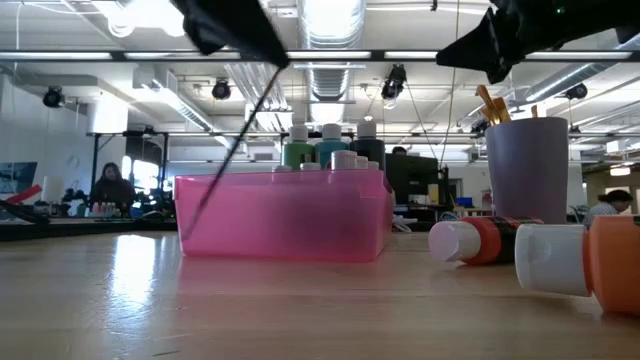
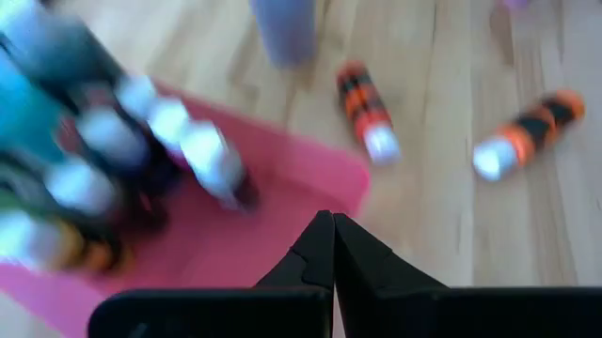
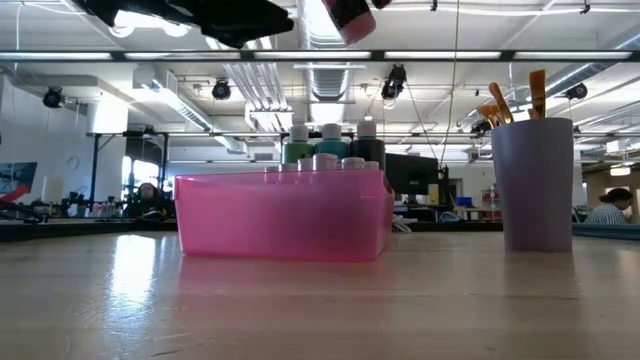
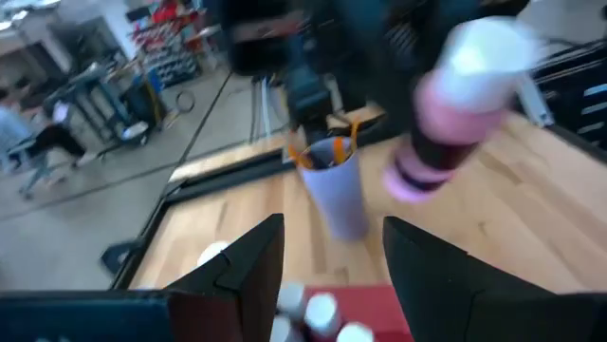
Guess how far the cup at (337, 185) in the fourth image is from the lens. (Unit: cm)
37.7
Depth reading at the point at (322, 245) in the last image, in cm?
44.5
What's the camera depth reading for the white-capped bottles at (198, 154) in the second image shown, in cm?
18.9
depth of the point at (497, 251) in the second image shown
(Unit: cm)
24.3
